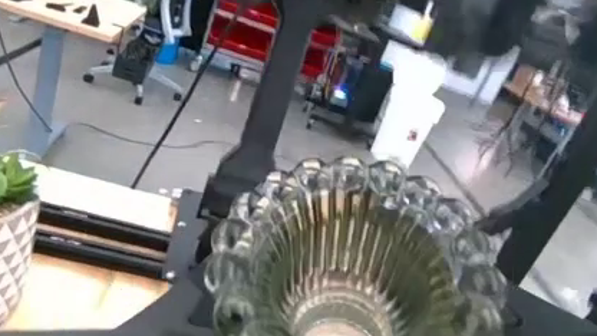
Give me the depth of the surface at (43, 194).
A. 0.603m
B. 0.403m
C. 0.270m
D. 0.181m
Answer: A
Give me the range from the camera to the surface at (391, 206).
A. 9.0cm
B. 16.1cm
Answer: A
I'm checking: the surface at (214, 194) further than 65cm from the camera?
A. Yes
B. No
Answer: B
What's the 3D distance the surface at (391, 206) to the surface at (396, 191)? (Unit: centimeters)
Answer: 0.3cm
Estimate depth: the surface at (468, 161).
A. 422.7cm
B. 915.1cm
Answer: A
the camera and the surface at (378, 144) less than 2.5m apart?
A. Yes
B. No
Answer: B
